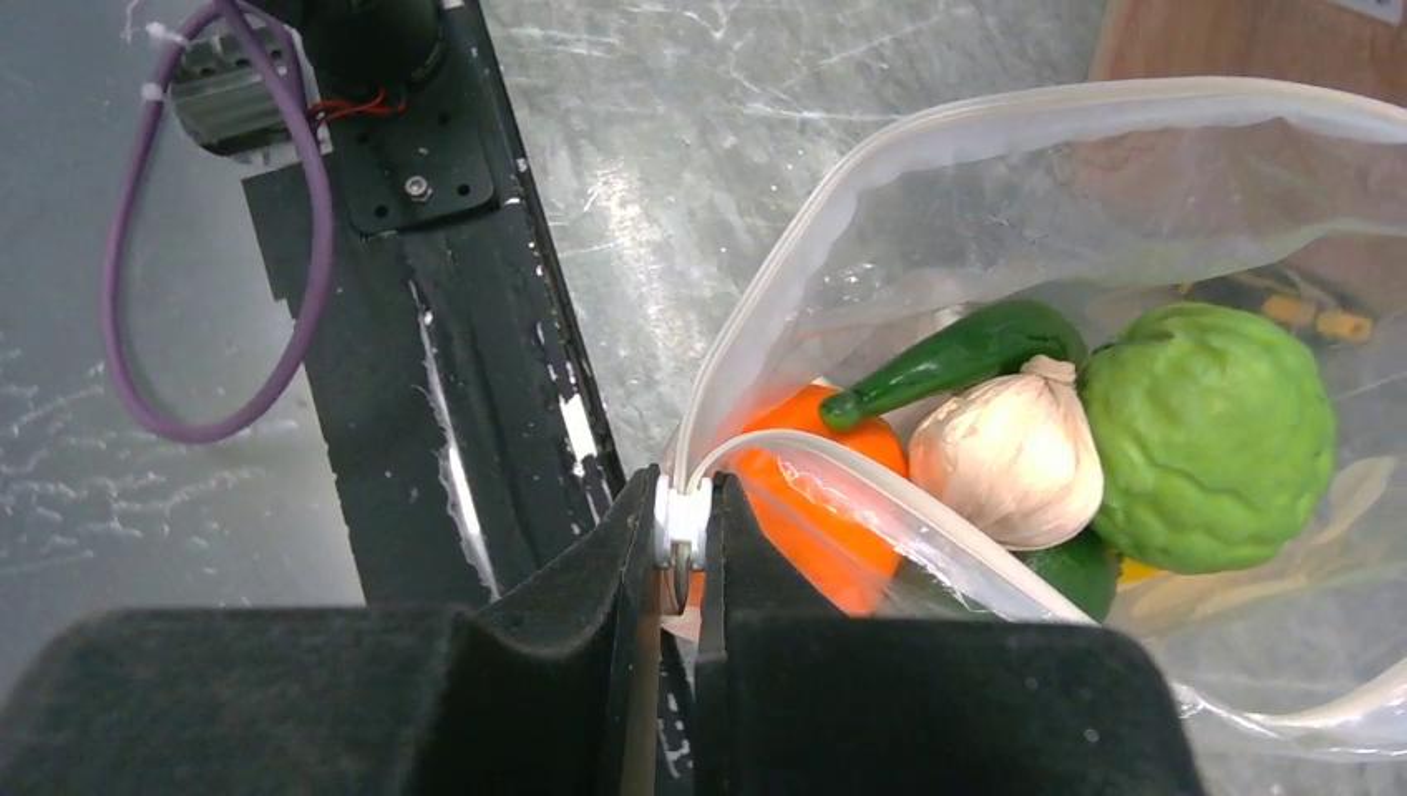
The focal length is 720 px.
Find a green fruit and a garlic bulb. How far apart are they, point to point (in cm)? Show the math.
Green fruit: at (1203, 397), depth ~ 17.3 cm
Garlic bulb: at (1004, 456), depth ~ 17.2 cm
Offset across the image ~ 5.1 cm
Depth offset = 17.3 - 17.2 = 0.1 cm
Total distance = sqrt(offset across the image**2 + depth offset**2) = sqrt(5.1**2 + 0.1**2) = 5.1 cm
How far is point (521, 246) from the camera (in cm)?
35.8
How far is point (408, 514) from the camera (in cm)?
32.5
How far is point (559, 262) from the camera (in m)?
0.359
